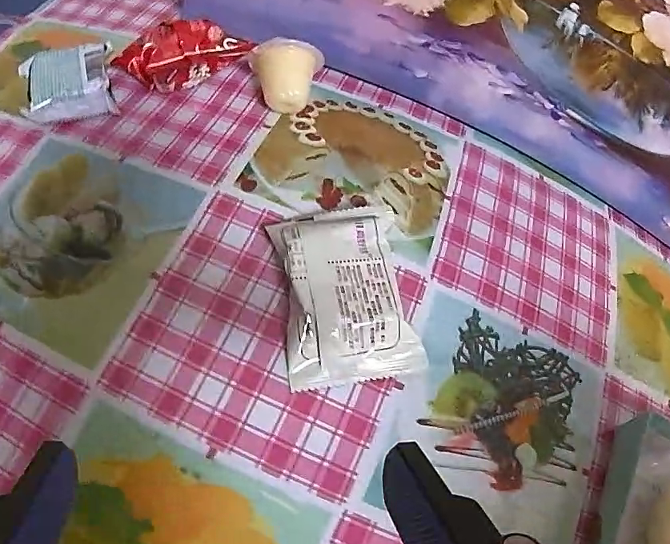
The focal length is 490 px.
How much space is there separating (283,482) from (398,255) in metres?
0.13

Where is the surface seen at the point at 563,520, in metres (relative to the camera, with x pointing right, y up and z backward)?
(0.122, -0.117, -0.206)

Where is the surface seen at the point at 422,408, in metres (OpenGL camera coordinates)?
(0.042, -0.062, -0.222)

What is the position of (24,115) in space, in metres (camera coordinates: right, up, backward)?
(-0.200, 0.112, -0.271)

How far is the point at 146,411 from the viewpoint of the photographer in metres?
0.20

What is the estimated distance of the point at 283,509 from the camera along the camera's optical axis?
186 millimetres

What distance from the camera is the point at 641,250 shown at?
1.039 ft

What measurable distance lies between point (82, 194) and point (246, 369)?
0.14m

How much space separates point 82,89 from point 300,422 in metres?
0.23

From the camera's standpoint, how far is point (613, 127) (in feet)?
0.97

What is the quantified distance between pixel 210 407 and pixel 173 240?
9.0 cm

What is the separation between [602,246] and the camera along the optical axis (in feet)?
1.00

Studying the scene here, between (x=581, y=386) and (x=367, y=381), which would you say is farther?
(x=581, y=386)

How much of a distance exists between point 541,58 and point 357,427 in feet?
0.85

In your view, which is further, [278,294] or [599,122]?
[599,122]

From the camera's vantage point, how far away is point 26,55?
0.31m

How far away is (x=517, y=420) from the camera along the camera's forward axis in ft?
0.75

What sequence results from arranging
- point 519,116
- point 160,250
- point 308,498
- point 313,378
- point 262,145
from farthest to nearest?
point 519,116 → point 262,145 → point 160,250 → point 313,378 → point 308,498

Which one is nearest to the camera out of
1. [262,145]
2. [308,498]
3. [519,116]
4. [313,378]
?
[308,498]

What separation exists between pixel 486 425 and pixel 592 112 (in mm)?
222

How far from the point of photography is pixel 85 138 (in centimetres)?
26.7

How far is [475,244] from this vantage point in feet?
0.91

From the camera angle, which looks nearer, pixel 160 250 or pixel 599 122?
pixel 160 250
